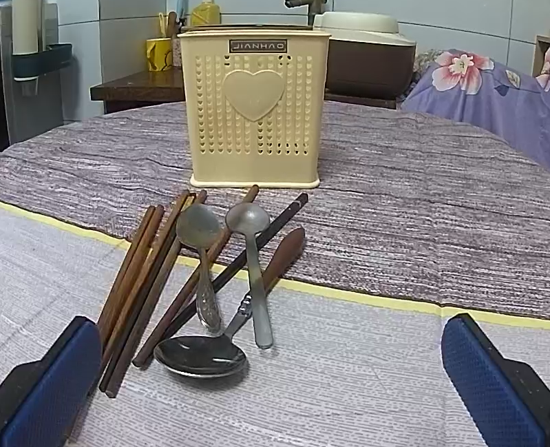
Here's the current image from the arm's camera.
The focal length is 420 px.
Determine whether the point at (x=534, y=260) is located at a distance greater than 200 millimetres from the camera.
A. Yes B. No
A
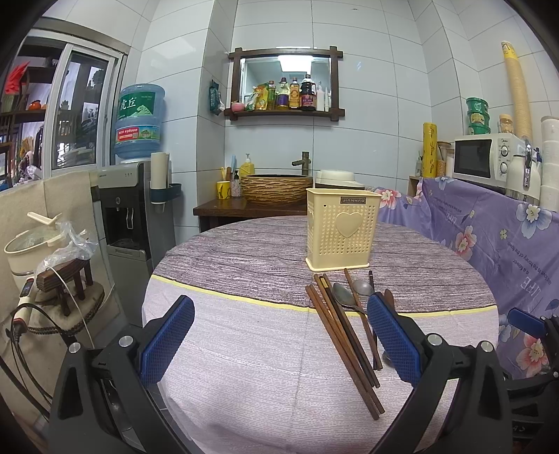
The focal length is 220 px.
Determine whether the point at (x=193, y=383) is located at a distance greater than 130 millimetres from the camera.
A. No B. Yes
B
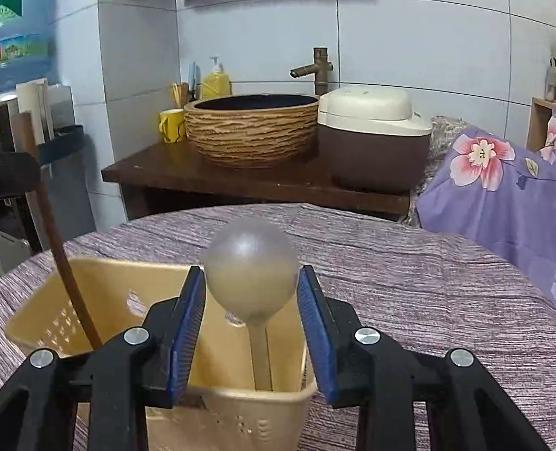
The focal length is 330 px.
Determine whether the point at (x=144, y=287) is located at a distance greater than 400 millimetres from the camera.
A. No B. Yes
A
